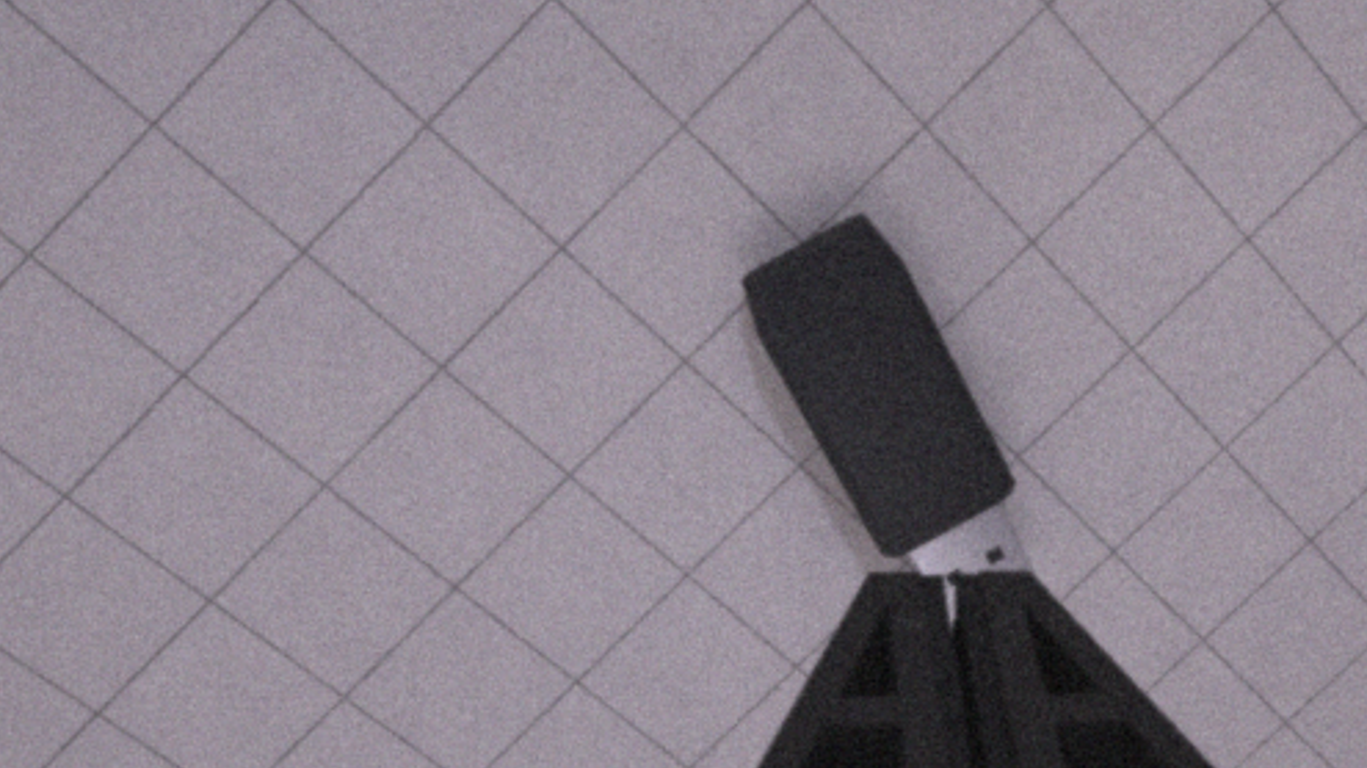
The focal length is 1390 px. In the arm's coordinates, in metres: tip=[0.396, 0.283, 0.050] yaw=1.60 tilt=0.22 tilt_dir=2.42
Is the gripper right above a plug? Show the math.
Plug: at (887, 401)
Where the gripper would land: (838, 411)
Error right in the image ≈ 0.005 m
Error up in the image ≈ 0.001 m
Image right, in the arm's axes = (cos(yaw), sin(yaw)) = (cos(1.60), sin(1.60)) = (-0.029, 1.000)
Image up, in the arm's axes = (-sin(yaw), cos(yaw)) = (-1.000, -0.029)
Move = error right × image right + error up × image up = 0.005 × (-0.029, 1.000) + 0.001 × (-1.000, -0.029) = (-0.001, 0.005) m
New position = tip + move = (0.396, 0.283) + (-0.001, 0.005) = (0.395, 0.288) m
Distance to move = √((-0.001)² + 0.005²) = 0.005 m
Lined up (within 0.02 m)? 0.005 < 0.02, so yes
